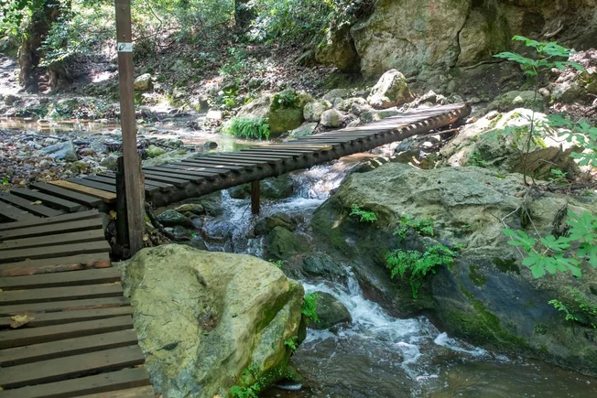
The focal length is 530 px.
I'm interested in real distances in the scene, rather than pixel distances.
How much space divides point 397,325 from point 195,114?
11.8 m

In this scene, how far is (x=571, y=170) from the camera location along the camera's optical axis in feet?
23.4

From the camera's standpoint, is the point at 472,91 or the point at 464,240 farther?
the point at 472,91

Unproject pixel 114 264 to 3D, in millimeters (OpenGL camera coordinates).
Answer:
(-1346, -479, -4129)

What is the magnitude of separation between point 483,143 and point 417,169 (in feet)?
6.38

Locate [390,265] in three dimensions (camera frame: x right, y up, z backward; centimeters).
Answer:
(88, -63, -503)

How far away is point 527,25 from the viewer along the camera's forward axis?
11.3m

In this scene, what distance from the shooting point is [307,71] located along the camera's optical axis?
576 inches

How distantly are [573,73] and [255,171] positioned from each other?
665cm

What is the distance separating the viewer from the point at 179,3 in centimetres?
1784

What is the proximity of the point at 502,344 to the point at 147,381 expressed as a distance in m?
2.79

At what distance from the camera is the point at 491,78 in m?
11.2

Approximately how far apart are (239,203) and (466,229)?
3.98m

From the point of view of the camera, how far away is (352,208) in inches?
226

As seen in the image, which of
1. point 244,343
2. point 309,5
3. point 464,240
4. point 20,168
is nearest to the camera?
point 244,343

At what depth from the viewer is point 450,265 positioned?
184 inches

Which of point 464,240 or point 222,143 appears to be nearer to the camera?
point 464,240

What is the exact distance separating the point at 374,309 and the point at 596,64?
7.31m

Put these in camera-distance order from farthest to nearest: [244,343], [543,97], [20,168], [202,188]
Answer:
1. [543,97]
2. [20,168]
3. [202,188]
4. [244,343]

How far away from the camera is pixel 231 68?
53.7ft

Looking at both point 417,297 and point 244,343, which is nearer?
point 244,343

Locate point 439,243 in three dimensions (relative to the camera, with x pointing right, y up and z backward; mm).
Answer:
(1308, -413, -4840)

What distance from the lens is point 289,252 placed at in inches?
231
